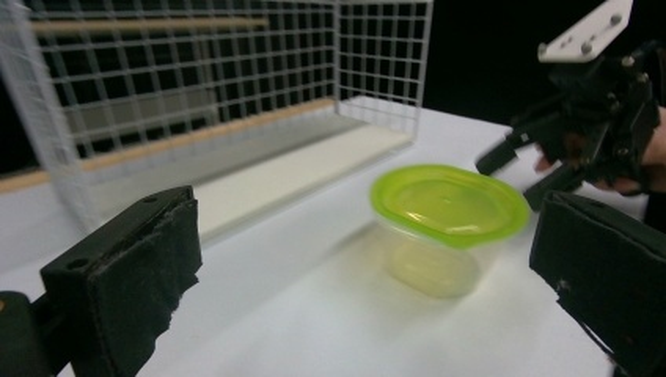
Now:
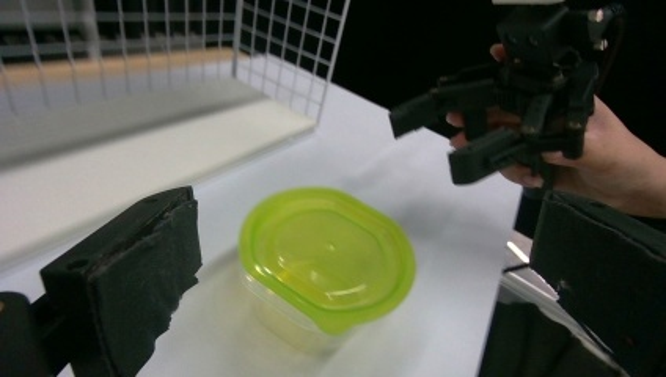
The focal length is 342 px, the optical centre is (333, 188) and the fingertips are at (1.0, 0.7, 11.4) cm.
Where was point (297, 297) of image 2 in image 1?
[425, 228]
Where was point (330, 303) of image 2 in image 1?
[453, 232]
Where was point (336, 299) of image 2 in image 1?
[458, 230]
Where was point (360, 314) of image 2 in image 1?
[481, 238]
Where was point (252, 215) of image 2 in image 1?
[375, 185]
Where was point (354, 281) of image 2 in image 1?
[470, 220]
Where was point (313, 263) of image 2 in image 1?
[433, 211]
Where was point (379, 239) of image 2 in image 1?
[488, 194]
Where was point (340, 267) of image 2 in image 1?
[456, 212]
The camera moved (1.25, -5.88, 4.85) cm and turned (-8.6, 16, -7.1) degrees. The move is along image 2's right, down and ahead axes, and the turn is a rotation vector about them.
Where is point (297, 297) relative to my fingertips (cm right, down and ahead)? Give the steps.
In image 1: (425, 228)
Lens distortion: small
With the camera's turn undone = (425, 228) rotated by (8.6, -16, 7.1) degrees = (325, 181)
Parallax in y = 181 - 297 = -116 px
Pixels from centre = 181 - 188 = -7 px
Depth = (focal length × move down - pixels from centre × move ahead) / parallax = (342 × (-5.88) - (-7) × 4.85) / (-116) = (-2010.96 - (-33.95)) / (-116) = -1977.01 / (-116) = 17.0 cm
Right of the camera = (x - centre x) × depth / focal length = (297 - 333) × 17.0 / 342 = -1.8 cm
Down from the camera = (y - centre y) × depth / focal length = (297 - 188) × 17.0 / 342 = 5.4 cm
Offset = (right, down, depth) - fingertips = (-1.8, 5.4, 17.0) - (1.0, 0.7, 11.4) = (-2.8, 4.7, 5.6) cm
Between the fingers? no
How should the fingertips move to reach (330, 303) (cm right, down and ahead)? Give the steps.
In image 1: (453, 232)
Lens distortion: small
With the camera's turn undone = (453, 232) rotated by (8.6, -16, 7.1) degrees = (350, 187)
Parallax in y = 187 - 303 = -116 px
Pixels from centre = 187 - 188 = -1 px
Depth = (focal length × move down - pixels from centre × move ahead) / parallax = (342 × (-5.88) - (-1) × 4.85) / (-116) = (-2010.96 - (-4.85)) / (-116) = -2006.11 / (-116) = 17.3 cm
Right of the camera = (x - centre x) × depth / focal length = (330 - 333) × 17.3 / 342 = -0.2 cm
Down from the camera = (y - centre y) × depth / focal length = (303 - 188) × 17.3 / 342 = 5.8 cm
Offset = (right, down, depth) - fingertips = (-0.2, 5.8, 17.3) - (1.0, 0.7, 11.4) = (-1.2, 5.1, 5.9) cm
Between the fingers? no
